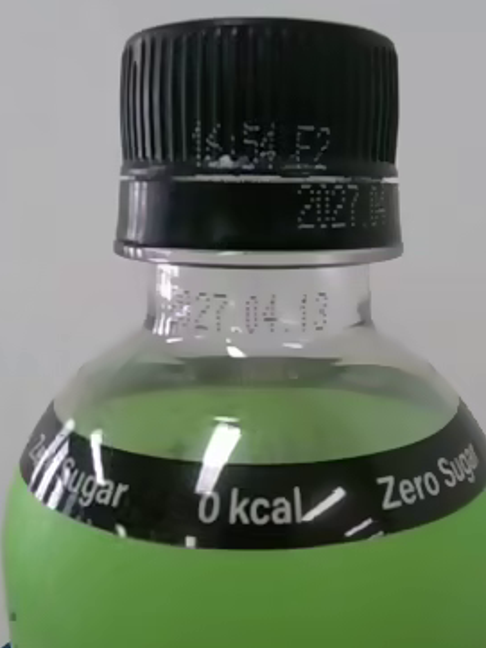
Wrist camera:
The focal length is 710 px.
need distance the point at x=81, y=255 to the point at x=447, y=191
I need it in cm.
19.7 centimeters

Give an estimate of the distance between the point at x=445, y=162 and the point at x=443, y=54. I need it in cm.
4.4 centimeters

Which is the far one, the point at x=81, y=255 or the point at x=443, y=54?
The point at x=81, y=255

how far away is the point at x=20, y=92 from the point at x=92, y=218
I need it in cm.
8.2 centimeters

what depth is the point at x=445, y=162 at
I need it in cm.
30.1 centimeters

